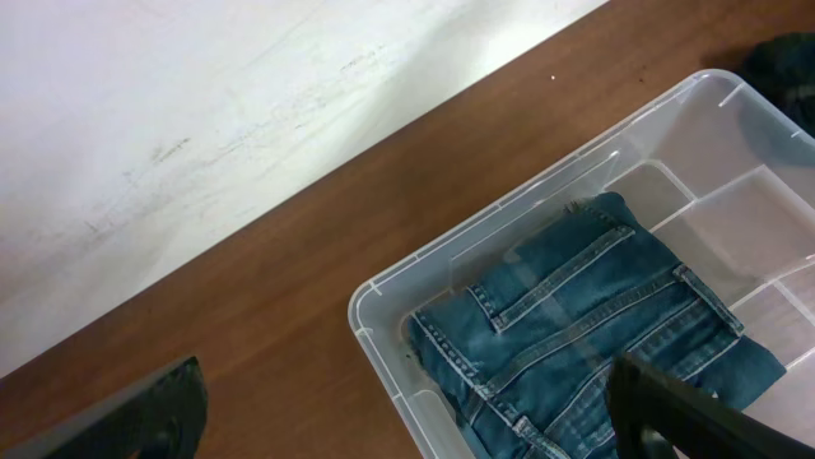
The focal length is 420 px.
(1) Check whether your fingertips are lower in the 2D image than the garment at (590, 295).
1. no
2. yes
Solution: 2
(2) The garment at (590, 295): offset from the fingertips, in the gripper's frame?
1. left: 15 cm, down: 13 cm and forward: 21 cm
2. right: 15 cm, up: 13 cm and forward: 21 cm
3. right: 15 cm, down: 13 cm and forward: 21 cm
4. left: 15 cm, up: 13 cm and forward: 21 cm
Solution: 3
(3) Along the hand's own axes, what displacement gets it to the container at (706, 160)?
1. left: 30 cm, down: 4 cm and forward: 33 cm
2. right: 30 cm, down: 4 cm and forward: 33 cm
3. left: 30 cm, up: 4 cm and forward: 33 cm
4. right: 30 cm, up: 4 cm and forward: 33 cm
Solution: 2
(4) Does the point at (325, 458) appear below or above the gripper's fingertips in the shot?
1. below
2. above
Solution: 1
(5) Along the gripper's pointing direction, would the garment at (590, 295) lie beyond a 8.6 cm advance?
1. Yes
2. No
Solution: 1
